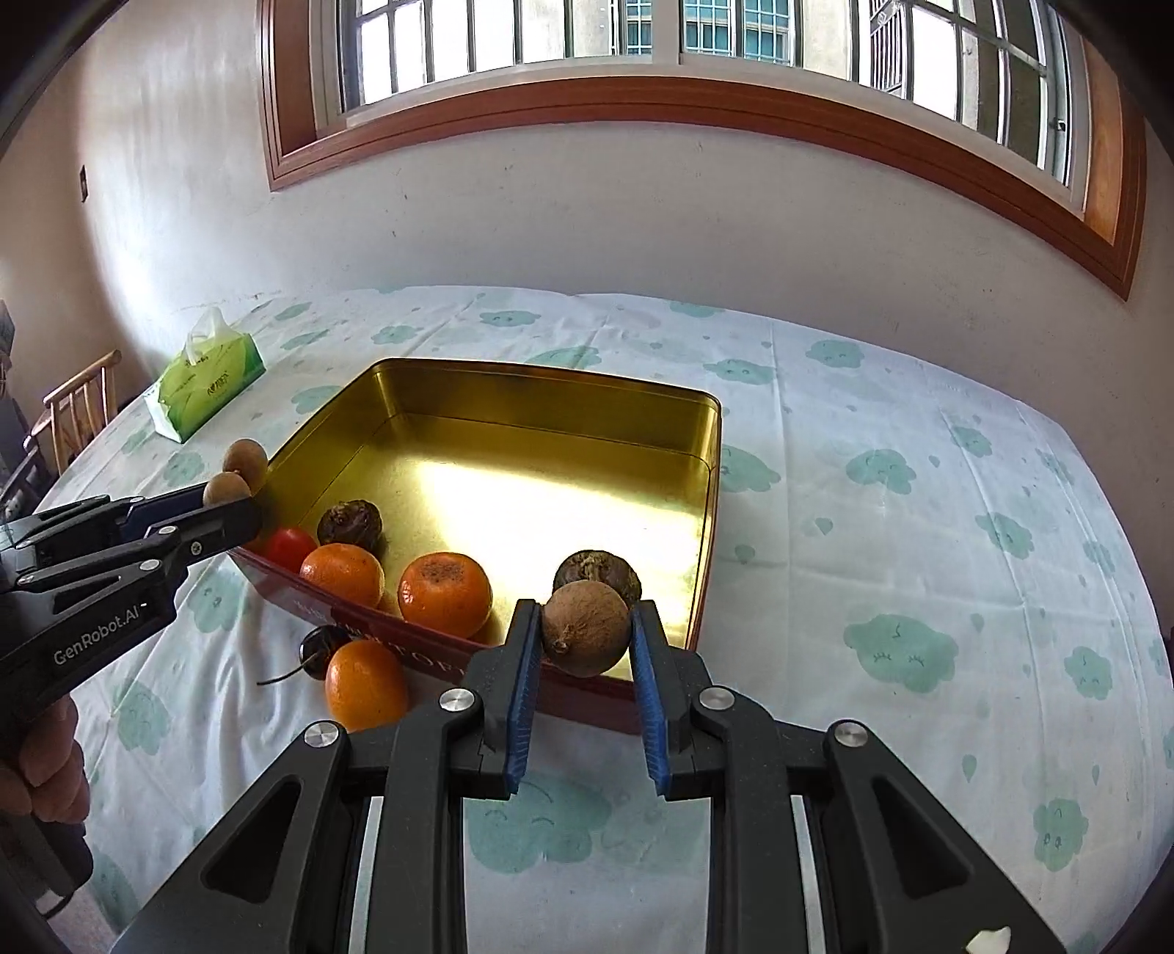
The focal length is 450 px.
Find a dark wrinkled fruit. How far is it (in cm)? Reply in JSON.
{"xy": [588, 564], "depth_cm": 19.1}
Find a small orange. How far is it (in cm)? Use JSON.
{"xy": [446, 594], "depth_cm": 17.6}
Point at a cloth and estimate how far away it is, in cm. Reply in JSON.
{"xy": [927, 568], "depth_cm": 21.1}
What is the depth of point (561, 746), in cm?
16.0
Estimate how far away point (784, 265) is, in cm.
48.9
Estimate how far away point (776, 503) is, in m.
0.253
